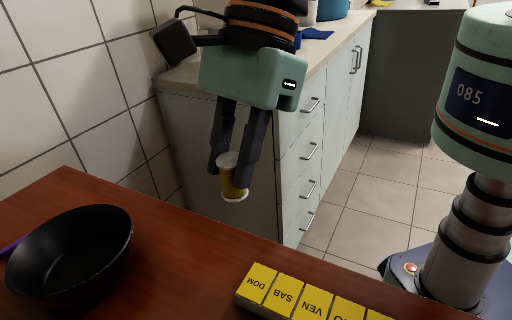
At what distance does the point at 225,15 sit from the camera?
0.24m

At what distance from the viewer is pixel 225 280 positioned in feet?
1.10

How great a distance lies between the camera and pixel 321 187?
1483 millimetres

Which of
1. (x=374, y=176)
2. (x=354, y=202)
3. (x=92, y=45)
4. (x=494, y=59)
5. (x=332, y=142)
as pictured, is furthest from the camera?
(x=374, y=176)

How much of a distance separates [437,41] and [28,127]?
6.463 ft

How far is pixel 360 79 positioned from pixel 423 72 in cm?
39.8

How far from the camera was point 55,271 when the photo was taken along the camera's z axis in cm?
35.8

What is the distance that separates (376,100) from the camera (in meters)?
2.05

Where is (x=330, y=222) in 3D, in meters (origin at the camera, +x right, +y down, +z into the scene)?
(0.386, 0.324, 1.531)

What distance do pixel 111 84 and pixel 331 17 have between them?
1.16 metres

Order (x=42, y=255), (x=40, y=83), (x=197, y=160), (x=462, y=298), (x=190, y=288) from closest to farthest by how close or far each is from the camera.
1. (x=190, y=288)
2. (x=42, y=255)
3. (x=40, y=83)
4. (x=462, y=298)
5. (x=197, y=160)

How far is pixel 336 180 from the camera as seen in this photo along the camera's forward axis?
180.8 centimetres

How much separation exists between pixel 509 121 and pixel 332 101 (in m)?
0.84

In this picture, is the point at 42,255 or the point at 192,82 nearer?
the point at 42,255

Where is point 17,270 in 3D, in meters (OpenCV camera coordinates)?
(-0.258, 0.120, 0.320)

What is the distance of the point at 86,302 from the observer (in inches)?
12.40

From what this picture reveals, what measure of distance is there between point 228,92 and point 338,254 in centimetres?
128.8

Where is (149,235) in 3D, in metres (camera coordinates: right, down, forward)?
(-0.144, 0.102, 0.400)

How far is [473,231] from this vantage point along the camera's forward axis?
28.89 inches

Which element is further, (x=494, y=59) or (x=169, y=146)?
(x=169, y=146)

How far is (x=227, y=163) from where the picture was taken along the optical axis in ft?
0.90

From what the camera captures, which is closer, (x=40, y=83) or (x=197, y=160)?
(x=40, y=83)

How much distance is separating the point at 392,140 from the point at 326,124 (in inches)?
41.97
